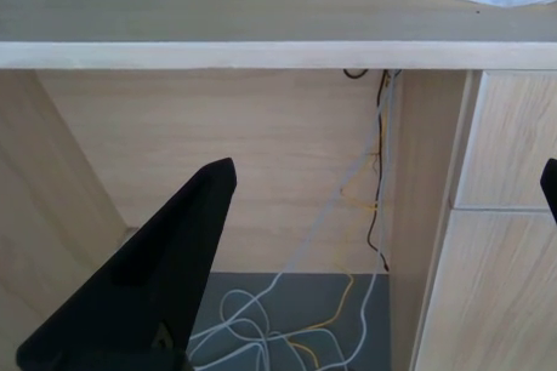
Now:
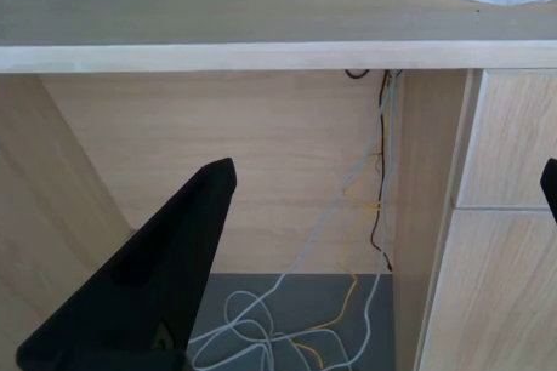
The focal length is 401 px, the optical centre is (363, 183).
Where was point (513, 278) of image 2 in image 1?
[510, 278]
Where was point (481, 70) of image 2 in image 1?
[480, 71]
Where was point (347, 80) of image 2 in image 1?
[345, 80]
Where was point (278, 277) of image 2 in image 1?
[274, 276]
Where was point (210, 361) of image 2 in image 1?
[206, 360]
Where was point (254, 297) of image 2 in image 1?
[250, 296]
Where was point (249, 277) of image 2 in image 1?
[245, 276]
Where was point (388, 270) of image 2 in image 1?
[385, 270]
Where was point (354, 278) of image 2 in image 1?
[351, 277]
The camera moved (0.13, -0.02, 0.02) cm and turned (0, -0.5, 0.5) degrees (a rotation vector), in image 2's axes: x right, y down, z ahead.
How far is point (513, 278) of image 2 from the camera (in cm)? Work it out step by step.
In image 1: (510, 278)
Lens distortion: small
With the camera's turn undone = (510, 278) rotated by (0, 0.5, -0.5) degrees = (515, 277)
Parallax in x = 515 - 513 = 2 px, too small to triangulate
Estimated depth ≈ 38.1 cm
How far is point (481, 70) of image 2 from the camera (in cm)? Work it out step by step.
In image 1: (480, 71)
Lens distortion: small
With the camera's turn undone = (480, 71) rotated by (0, 0.5, -0.5) degrees = (483, 70)
Parallax in x = 483 - 481 = 2 px, too small to triangulate
Estimated depth ≈ 23.9 cm
